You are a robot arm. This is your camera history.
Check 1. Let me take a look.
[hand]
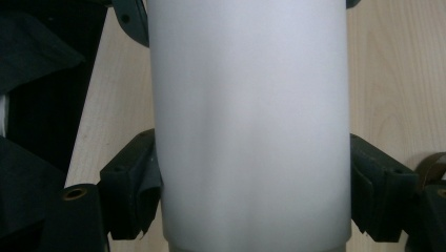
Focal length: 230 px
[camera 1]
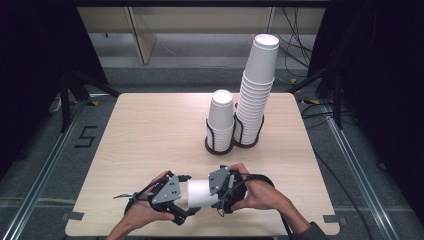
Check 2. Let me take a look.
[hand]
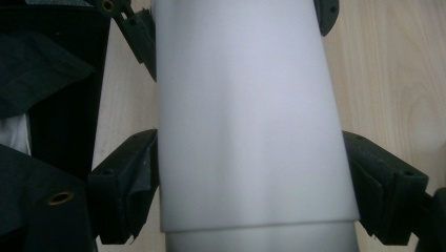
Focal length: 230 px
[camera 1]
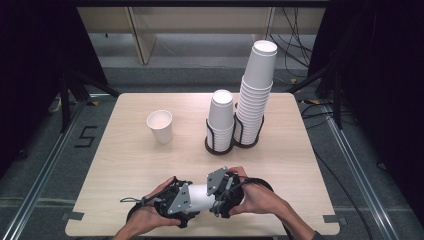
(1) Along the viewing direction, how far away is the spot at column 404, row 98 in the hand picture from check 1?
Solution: 221 millimeters
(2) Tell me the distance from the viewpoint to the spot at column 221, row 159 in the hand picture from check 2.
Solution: 63 millimeters
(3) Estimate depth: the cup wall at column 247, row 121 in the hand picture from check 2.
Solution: 64 millimeters
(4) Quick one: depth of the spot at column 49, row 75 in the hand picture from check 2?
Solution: 255 millimeters
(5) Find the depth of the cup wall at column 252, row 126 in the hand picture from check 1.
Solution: 61 millimeters
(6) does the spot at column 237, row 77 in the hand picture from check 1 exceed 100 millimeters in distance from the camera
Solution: nope
